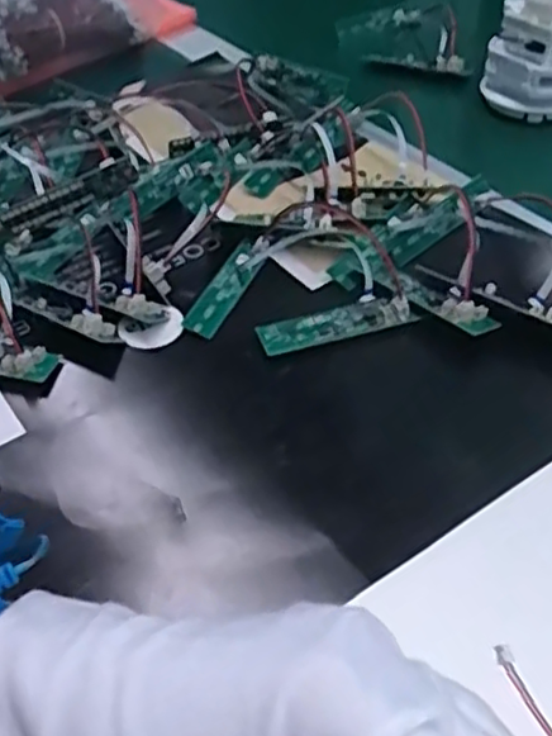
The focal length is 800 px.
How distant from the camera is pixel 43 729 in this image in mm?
167

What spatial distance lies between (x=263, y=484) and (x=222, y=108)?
37.1cm

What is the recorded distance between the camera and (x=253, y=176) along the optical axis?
50.1 cm

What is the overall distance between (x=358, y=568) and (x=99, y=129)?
36.6 cm

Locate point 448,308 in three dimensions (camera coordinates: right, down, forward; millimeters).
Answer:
(82, -28, 386)

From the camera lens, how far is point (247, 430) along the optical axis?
35.4 centimetres

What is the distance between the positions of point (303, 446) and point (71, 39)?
1.505ft

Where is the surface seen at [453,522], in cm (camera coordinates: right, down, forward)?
(6.8, 5.9, 30.9)

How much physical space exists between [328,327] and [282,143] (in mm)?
174

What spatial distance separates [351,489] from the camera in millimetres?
332

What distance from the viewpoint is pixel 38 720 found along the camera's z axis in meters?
0.169

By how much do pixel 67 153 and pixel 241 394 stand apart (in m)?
0.244

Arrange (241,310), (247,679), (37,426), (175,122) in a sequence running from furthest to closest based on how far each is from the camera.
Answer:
(175,122) > (241,310) > (37,426) > (247,679)

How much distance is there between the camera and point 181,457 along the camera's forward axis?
1.129 feet

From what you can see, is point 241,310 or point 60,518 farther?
point 241,310

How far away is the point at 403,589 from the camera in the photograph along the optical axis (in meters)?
0.290

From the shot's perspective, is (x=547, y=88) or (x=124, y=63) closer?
(x=547, y=88)

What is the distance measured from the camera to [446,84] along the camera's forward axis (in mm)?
641

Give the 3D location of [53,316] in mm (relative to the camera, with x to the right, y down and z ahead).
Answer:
(-113, -26, 400)

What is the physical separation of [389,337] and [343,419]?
56mm

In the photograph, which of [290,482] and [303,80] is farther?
[303,80]

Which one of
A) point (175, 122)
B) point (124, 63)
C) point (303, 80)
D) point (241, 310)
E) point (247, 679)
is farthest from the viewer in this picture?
point (124, 63)

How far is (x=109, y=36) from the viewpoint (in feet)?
2.148
